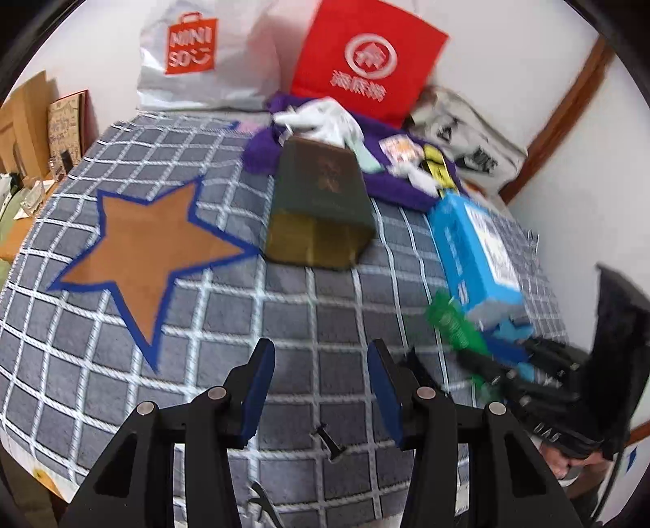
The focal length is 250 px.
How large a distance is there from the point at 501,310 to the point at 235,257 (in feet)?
0.924

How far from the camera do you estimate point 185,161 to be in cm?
23.8

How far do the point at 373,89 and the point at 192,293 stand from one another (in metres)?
0.435

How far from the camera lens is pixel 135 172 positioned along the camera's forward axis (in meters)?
0.207

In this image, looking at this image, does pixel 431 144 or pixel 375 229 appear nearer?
pixel 375 229

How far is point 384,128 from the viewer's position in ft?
1.294

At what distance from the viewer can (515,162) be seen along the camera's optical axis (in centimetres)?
43.8

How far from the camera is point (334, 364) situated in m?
0.179

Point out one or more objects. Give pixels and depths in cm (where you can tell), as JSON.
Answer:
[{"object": "red bag", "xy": [365, 61]}, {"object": "dark tin", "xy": [323, 202], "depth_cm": 17.3}, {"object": "grey checked blanket", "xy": [333, 325], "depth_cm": 19.6}]

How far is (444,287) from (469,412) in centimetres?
22.0

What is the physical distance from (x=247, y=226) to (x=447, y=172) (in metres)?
0.379

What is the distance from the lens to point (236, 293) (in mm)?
183

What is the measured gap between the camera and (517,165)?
1.456 ft

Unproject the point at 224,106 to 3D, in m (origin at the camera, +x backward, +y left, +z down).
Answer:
(-0.305, 0.155, -0.282)

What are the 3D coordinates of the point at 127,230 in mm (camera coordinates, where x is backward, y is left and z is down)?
(-172, 175, -46)

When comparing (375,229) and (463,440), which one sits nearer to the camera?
(463,440)

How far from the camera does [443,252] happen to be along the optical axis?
0.928ft

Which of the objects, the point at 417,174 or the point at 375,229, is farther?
the point at 417,174
